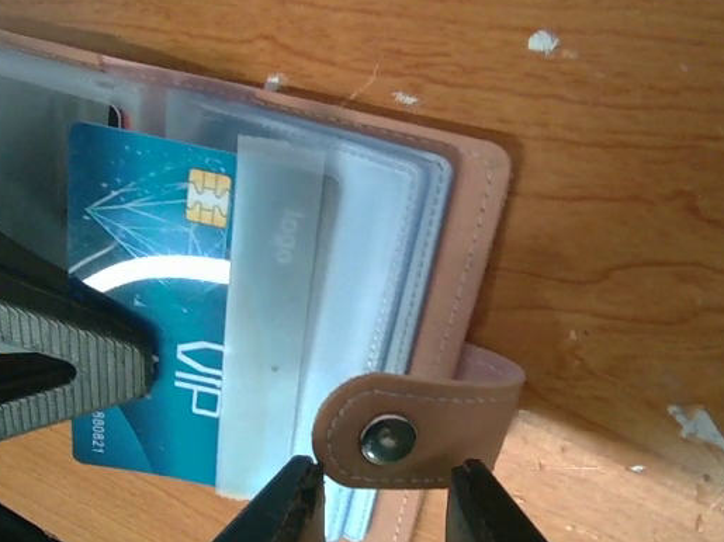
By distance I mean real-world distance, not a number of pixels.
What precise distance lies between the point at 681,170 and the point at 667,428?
48 millimetres

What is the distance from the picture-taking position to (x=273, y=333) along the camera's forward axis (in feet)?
0.391

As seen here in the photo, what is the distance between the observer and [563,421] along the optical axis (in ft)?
0.358

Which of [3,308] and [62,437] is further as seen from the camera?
[62,437]

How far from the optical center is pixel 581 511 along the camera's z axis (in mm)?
111

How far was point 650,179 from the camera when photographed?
0.306 ft

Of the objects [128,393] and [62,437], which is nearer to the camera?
[128,393]

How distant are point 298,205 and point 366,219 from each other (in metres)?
0.014

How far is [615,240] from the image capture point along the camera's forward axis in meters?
0.098

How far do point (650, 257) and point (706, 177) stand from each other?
0.016 m

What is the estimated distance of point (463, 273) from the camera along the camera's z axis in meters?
0.111

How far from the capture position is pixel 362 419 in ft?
0.296

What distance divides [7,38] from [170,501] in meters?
0.142

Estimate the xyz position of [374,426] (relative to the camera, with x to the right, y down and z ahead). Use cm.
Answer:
(0.2, 2.6, 9.0)

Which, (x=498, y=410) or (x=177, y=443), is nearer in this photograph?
(x=498, y=410)

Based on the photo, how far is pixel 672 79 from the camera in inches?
3.51

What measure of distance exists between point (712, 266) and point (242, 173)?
3.44 inches

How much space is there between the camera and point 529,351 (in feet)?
0.359

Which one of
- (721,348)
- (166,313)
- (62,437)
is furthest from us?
(62,437)

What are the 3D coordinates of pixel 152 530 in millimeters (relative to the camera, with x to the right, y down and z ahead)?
(-68, 84, 176)

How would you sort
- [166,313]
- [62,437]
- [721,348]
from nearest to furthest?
[721,348]
[166,313]
[62,437]

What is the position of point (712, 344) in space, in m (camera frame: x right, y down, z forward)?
(0.062, 0.013, 0.094)

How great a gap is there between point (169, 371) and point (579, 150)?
98 millimetres
